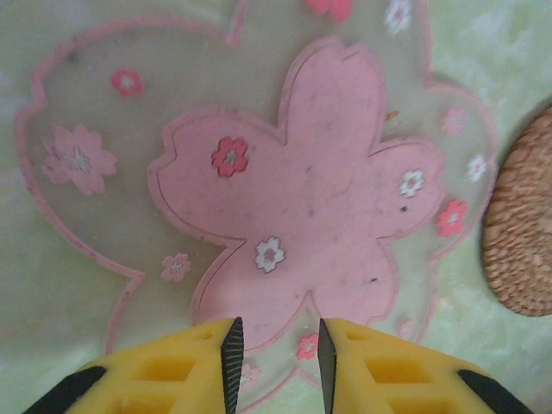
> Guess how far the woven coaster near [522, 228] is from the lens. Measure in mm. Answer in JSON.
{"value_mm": 147}
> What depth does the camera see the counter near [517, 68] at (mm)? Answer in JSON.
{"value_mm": 130}
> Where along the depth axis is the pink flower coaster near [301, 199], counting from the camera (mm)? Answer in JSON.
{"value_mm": 106}
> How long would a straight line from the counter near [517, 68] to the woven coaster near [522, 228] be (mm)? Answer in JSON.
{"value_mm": 67}
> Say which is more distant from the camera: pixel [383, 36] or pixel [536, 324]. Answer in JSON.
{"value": "pixel [536, 324]"}
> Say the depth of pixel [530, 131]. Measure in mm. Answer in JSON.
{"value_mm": 136}
